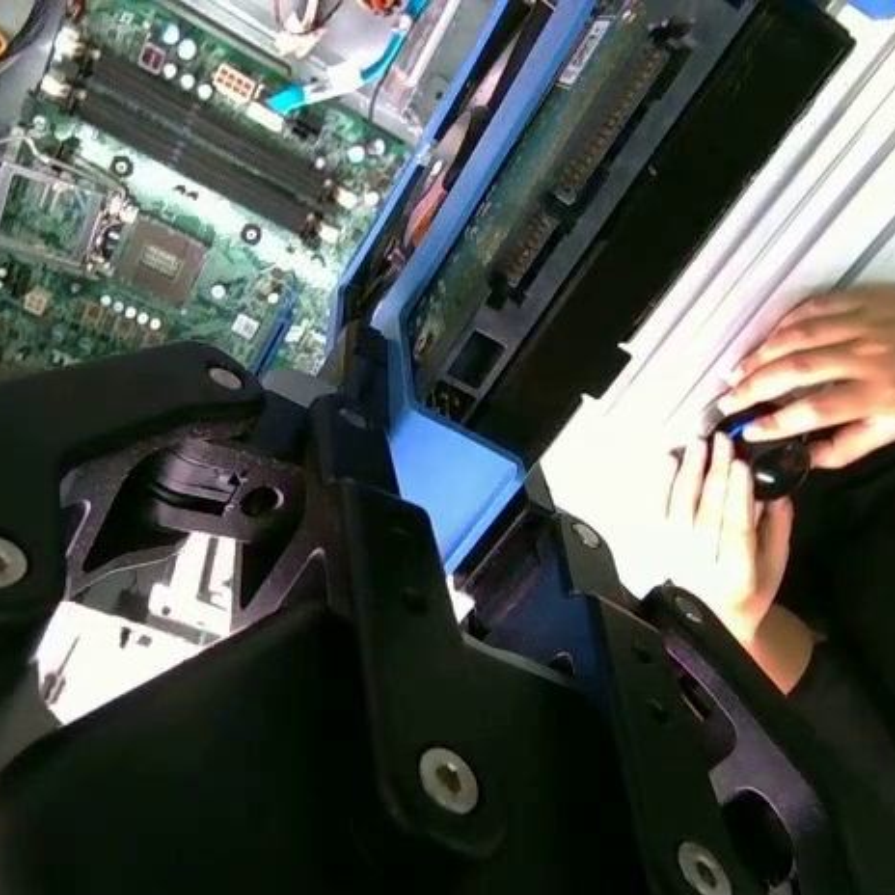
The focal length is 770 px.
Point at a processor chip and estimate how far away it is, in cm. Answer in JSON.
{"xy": [162, 259], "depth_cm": 42.4}
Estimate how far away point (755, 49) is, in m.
0.102
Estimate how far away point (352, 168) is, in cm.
40.5
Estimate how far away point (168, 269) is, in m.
0.427
